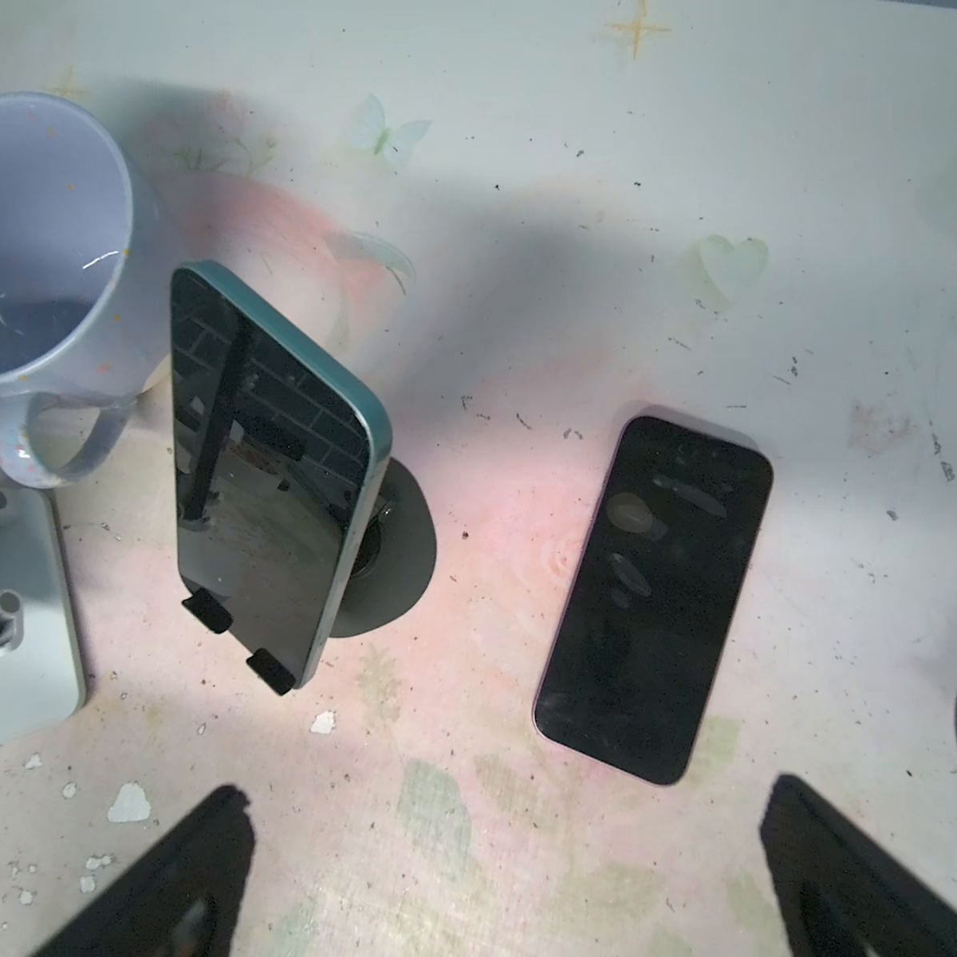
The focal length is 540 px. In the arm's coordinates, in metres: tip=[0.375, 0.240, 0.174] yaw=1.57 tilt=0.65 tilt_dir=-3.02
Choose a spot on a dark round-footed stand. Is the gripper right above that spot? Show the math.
Dark round-footed stand: at (404, 547)
Going straight down, the gripper lands at: (523, 679)
Offset right in the image ≈ -0.056 m
Offset up in the image ≈ 0.058 m
Image right, in the arm's axes = (cos(yaw), sin(yaw)) = (cos(1.57), sin(1.57)) = (0.001, 1.000)
Image up, in the arm's axes = (-sin(yaw), cos(yaw)) = (-1.000, 0.001)
Move = offset right · image right + offset up · image up = -0.056 · (0.001, 1.000) + 0.058 · (-1.000, 0.001) = (-0.058, -0.056) m
Goal = tip + move = (0.375, 0.240) + (-0.058, -0.056) = (0.317, 0.184) m
Distance to move = √((-0.058)² + (-0.056)²) = 0.081 m
Lined up (within 0.02 m)? 0.081 ≥ 0.02, so no
